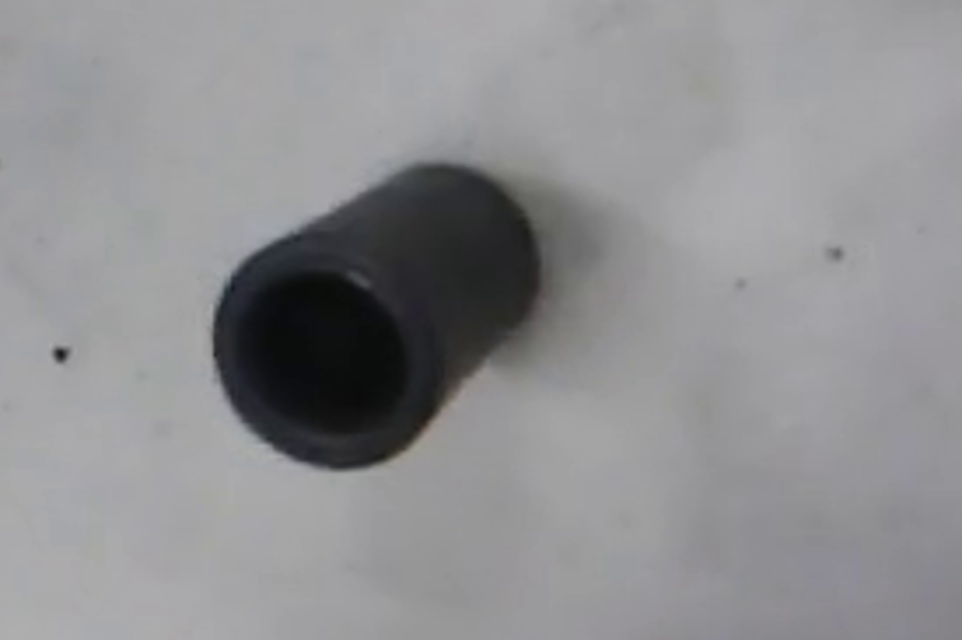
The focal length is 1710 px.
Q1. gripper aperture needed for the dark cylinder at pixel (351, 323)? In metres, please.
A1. 0.016 m

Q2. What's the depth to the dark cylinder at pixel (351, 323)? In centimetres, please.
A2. 13.3 cm

